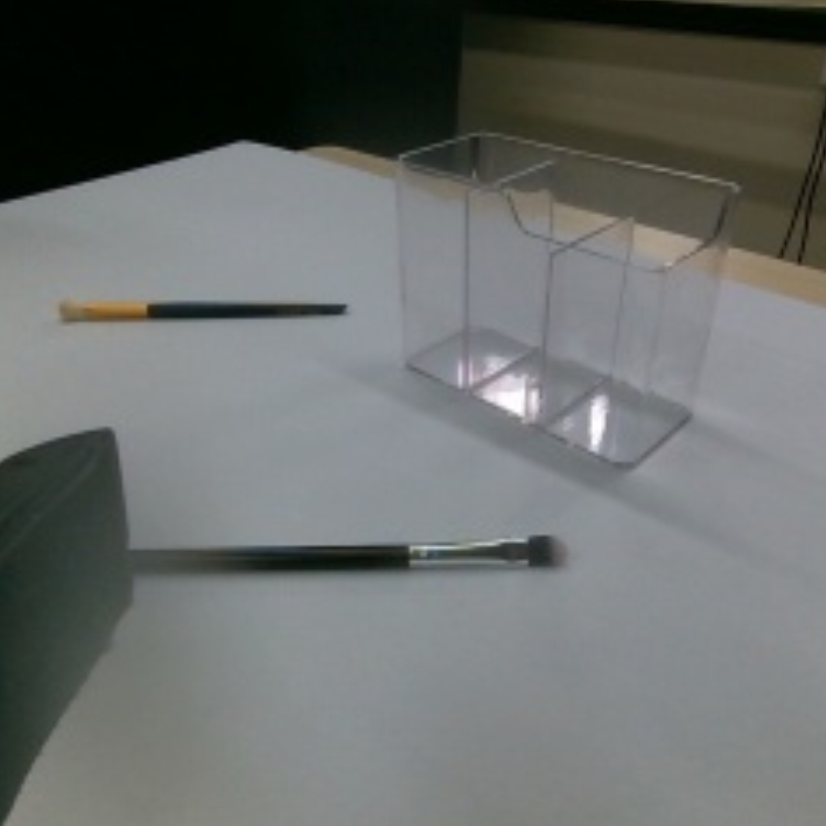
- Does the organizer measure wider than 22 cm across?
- no
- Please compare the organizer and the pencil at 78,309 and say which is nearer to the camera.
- the organizer
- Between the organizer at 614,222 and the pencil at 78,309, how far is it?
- It's about 28.6 cm.
